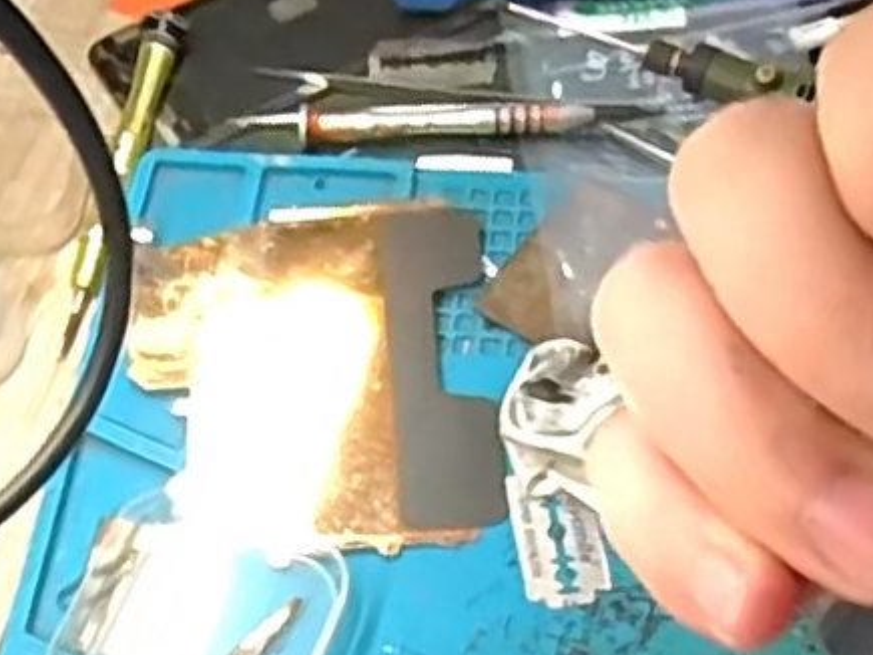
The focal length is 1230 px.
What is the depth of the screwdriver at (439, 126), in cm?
39.3
